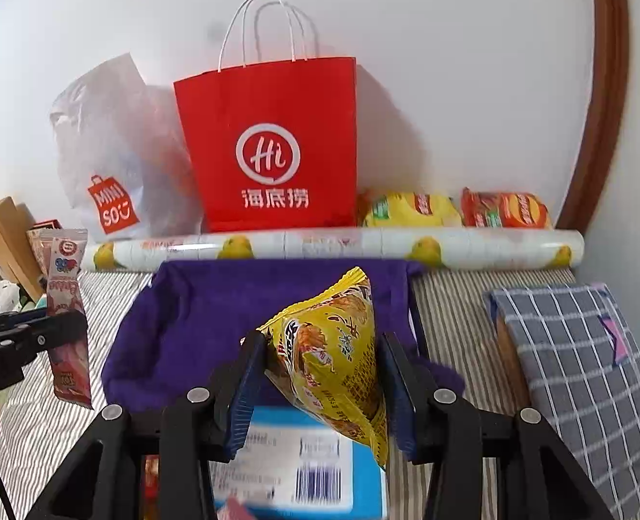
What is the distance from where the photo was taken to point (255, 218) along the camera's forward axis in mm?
426

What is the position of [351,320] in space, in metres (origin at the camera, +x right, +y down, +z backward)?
(0.012, 0.022, -0.108)

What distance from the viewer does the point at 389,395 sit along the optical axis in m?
0.091

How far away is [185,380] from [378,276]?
25.9 cm

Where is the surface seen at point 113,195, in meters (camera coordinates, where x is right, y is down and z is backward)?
(-0.319, -0.100, -0.373)

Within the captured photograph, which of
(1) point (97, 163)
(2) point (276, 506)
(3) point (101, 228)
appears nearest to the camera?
(2) point (276, 506)

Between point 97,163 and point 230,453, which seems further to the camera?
point 97,163

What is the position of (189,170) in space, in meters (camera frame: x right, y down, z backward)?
(-0.207, -0.142, -0.427)

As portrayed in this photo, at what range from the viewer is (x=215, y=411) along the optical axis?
0.070 meters

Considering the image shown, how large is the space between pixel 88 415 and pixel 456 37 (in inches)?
27.80

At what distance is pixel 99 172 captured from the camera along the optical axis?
339 millimetres

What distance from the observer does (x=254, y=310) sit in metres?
0.360

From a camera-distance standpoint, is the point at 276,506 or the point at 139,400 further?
the point at 139,400

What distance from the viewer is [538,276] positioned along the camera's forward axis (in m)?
0.374

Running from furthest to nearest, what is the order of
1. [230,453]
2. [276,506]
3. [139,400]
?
[139,400] > [276,506] > [230,453]

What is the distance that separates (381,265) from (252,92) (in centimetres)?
26.5

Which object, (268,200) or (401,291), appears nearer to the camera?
(401,291)

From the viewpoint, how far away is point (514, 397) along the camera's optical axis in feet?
0.796

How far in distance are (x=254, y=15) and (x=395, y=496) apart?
59.6 cm

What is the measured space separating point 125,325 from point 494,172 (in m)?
0.619

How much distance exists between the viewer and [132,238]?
1.342ft

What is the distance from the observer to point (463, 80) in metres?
0.366

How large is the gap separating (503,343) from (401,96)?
14.76 inches
